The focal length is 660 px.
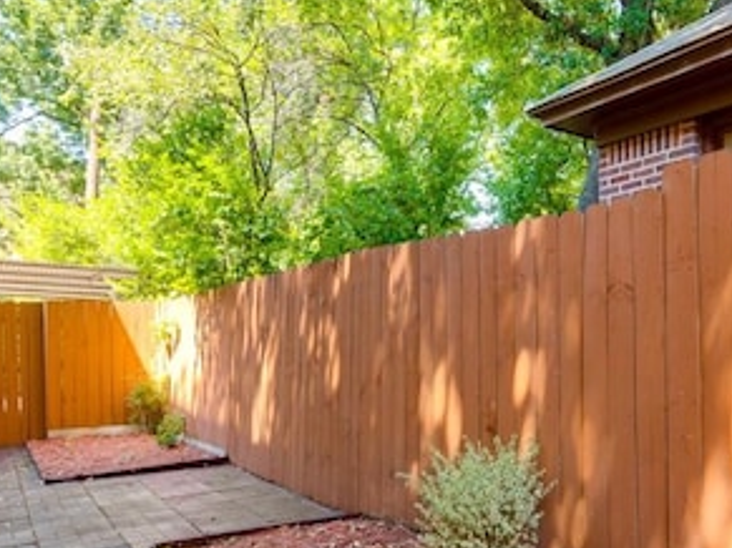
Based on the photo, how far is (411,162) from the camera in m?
10.5

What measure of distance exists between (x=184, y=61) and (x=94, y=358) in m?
5.29

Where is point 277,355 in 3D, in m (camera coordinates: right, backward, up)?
(-0.75, -6.30, -0.78)

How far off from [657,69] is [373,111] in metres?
10.2

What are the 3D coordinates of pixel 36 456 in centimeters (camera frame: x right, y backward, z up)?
(-369, -826, -216)

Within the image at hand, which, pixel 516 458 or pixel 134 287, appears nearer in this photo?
pixel 516 458

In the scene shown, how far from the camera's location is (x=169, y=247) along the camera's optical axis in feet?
33.2

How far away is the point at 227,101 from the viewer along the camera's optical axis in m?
12.5

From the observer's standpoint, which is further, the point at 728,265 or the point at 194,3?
the point at 194,3

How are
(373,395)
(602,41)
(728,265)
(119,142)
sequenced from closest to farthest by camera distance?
(728,265) < (373,395) < (602,41) < (119,142)

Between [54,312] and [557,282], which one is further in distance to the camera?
[54,312]

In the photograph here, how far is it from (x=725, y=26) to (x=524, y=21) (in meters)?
5.94

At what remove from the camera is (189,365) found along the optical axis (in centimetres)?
885

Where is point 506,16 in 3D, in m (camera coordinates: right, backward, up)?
(2.02, -9.41, 3.51)

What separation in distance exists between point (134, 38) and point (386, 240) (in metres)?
6.33

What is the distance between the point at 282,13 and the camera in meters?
12.5

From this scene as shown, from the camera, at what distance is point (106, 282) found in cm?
1501

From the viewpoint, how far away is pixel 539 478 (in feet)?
10.1

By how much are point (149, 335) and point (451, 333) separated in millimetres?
7204

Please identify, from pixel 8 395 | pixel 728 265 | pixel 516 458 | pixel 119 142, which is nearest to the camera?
pixel 728 265

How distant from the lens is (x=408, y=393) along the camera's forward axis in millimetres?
4305

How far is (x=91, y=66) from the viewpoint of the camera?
14354 mm

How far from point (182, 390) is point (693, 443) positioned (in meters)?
7.69
